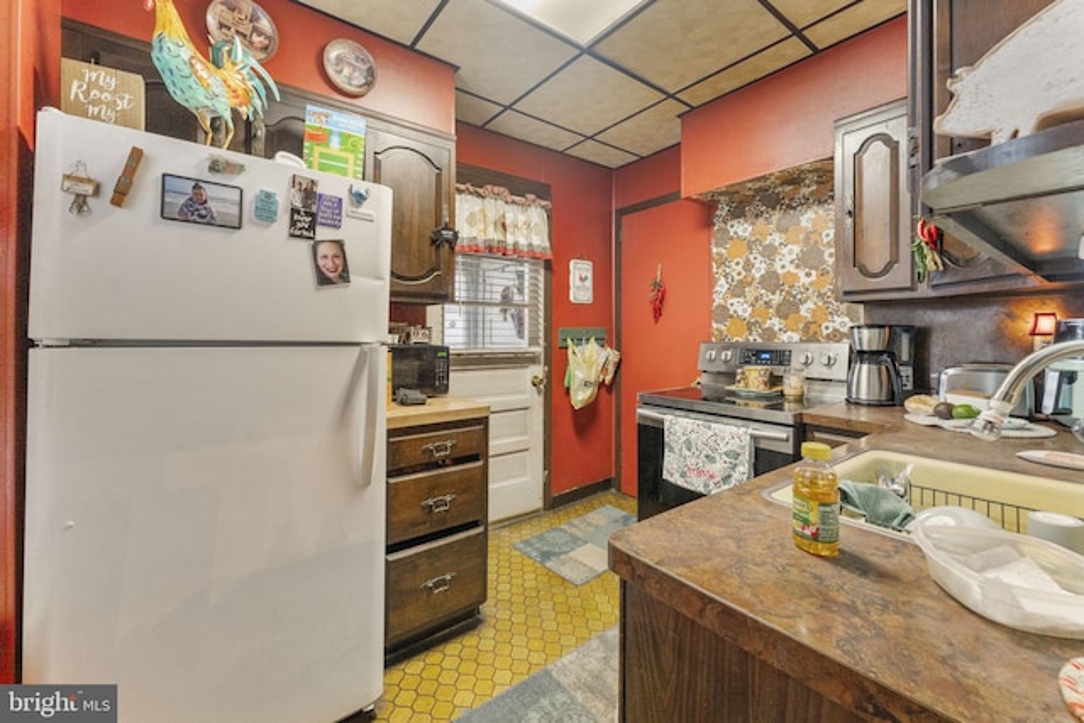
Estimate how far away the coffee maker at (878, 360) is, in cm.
191.7
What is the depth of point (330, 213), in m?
1.269
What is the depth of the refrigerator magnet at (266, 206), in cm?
116.4
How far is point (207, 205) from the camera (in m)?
1.076
